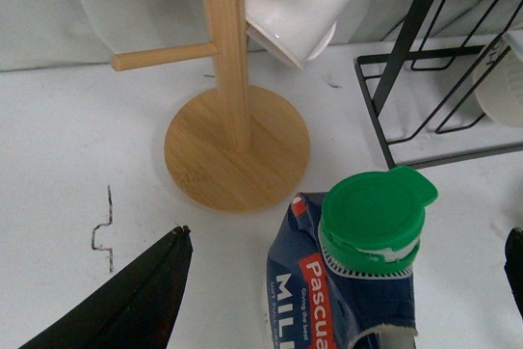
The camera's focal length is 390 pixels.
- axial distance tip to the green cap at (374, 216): 1cm
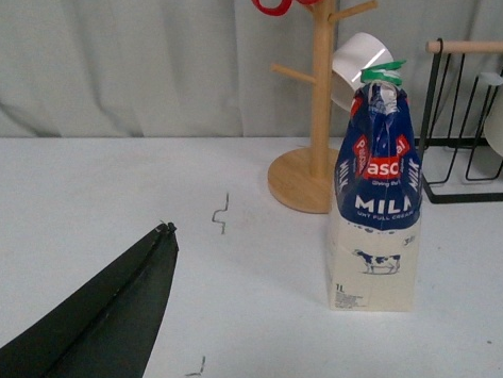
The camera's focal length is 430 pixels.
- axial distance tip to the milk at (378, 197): 16cm
